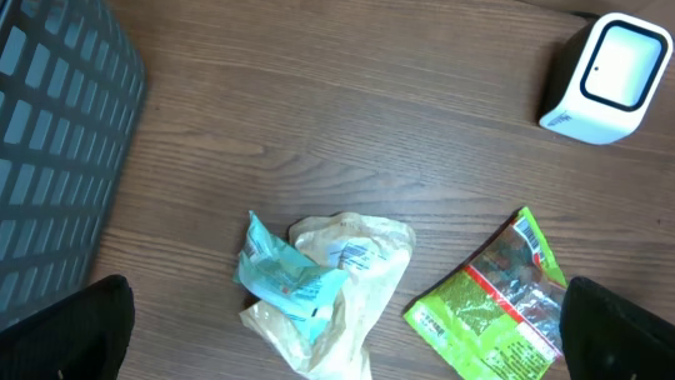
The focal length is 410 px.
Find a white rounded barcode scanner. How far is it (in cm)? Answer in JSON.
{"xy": [610, 63], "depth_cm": 42.4}
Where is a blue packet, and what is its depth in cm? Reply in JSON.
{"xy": [299, 285], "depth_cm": 37.1}
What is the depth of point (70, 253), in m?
0.360
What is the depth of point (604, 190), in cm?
48.3
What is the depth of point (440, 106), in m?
0.483
